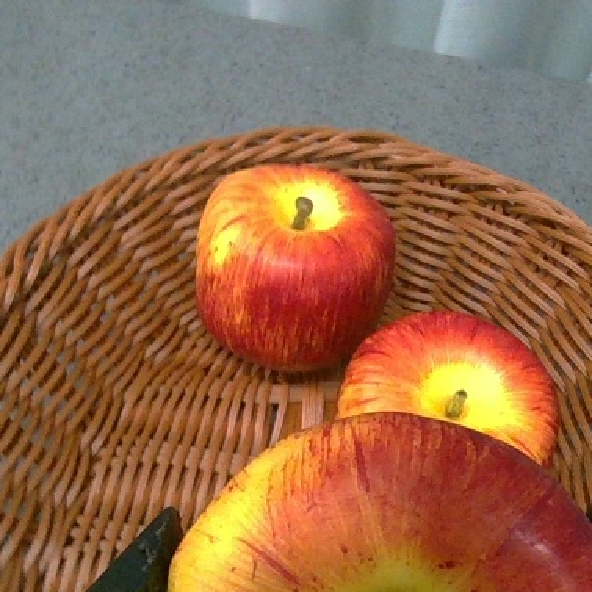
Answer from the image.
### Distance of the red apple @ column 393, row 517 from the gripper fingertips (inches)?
1.0

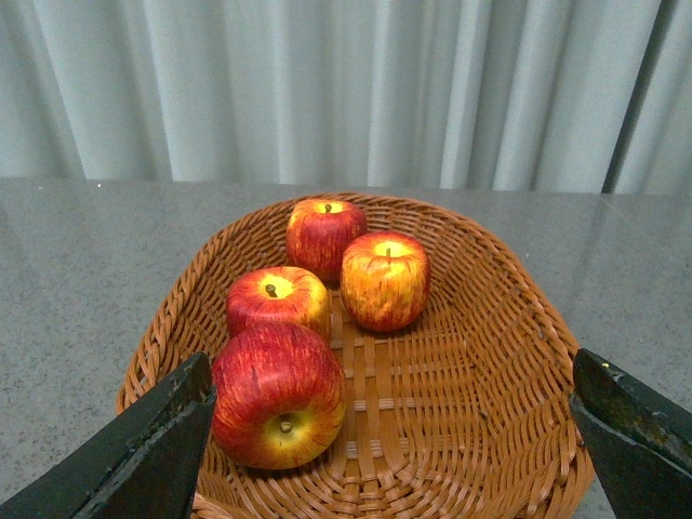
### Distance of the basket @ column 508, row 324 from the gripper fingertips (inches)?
8.1

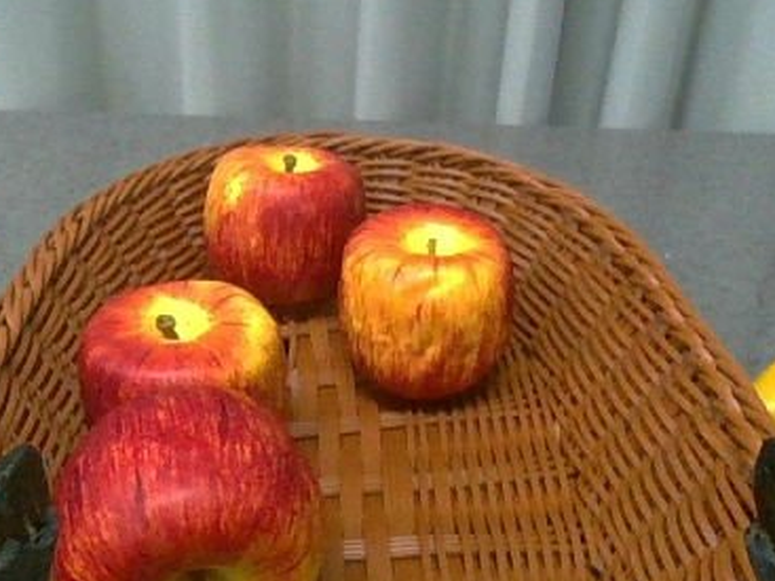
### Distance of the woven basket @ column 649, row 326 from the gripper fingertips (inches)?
8.7

